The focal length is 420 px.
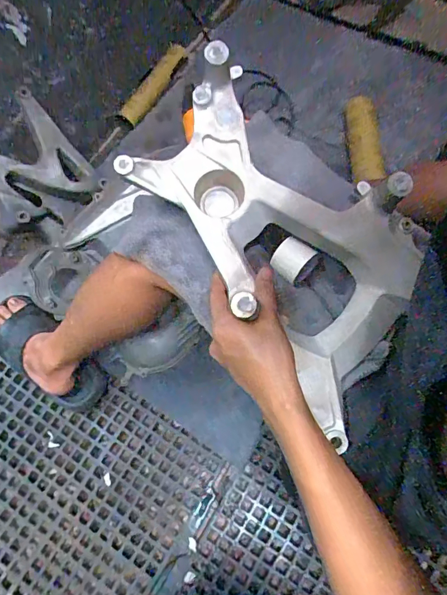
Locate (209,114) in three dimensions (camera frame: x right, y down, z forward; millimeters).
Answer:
(-14, -193, 439)

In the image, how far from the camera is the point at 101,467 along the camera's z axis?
78.2 cm

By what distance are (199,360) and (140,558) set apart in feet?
1.154

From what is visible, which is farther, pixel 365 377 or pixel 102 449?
pixel 102 449

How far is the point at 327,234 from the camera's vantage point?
1.412ft

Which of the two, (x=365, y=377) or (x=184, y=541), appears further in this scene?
(x=184, y=541)

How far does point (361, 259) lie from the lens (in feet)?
1.436

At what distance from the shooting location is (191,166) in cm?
44.2

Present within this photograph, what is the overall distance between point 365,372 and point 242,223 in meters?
0.202

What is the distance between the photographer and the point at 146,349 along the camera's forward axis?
804 mm

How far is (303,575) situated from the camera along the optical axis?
0.689 m

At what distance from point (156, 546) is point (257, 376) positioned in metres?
0.518

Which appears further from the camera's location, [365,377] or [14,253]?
[14,253]

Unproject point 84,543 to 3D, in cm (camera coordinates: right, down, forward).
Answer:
(-24.6, 43.4, 73.4)

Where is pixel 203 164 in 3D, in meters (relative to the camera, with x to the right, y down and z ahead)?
(-0.022, -0.141, 0.442)

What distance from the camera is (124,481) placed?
0.769 meters

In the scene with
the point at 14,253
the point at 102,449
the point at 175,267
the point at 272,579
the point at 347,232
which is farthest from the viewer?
the point at 14,253

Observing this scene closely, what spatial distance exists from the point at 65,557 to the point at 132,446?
8.24 inches

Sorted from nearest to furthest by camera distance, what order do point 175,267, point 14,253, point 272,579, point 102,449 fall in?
point 175,267 → point 272,579 → point 102,449 → point 14,253

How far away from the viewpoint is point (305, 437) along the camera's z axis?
359 millimetres

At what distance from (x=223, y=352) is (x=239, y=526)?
1.594 ft

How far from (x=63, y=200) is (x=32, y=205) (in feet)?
0.205

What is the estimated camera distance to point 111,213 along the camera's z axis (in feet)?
2.527
